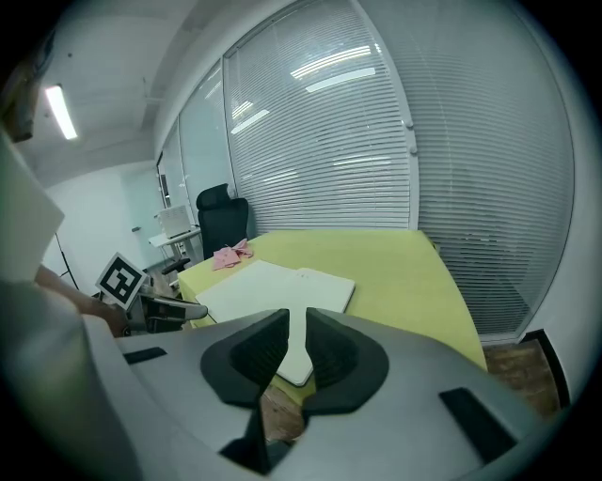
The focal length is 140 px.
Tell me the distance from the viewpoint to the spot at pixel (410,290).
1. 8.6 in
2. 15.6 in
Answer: 1
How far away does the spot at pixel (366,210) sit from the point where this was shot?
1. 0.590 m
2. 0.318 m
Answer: 1
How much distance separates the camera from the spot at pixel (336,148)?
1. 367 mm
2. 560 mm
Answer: 2
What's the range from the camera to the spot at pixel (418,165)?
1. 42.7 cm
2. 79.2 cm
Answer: 1
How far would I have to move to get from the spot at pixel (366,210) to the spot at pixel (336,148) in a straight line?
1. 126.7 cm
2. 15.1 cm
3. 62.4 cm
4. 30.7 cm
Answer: 4
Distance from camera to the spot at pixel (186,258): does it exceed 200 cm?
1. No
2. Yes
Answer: 1
